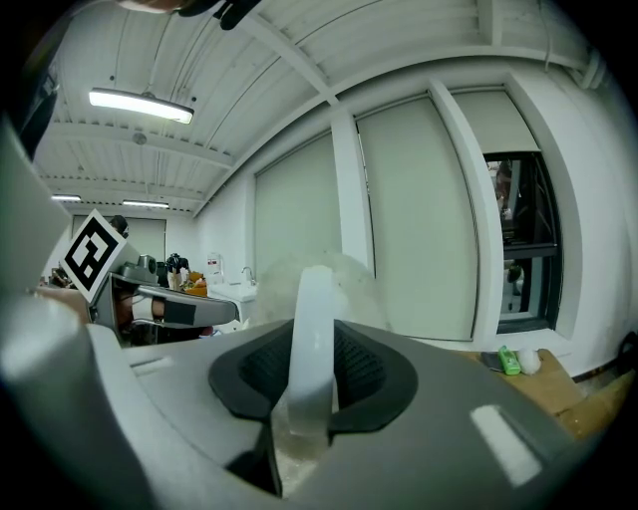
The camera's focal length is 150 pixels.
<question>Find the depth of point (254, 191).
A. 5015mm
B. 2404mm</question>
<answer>B.</answer>
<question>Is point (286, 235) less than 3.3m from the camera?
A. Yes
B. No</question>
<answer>A.</answer>
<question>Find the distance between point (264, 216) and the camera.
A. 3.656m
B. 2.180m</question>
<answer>B.</answer>
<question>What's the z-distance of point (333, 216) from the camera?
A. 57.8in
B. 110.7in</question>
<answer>A.</answer>
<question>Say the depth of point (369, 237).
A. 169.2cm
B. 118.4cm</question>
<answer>B.</answer>
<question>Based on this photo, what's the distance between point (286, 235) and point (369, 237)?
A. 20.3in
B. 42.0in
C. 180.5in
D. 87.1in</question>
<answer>B.</answer>
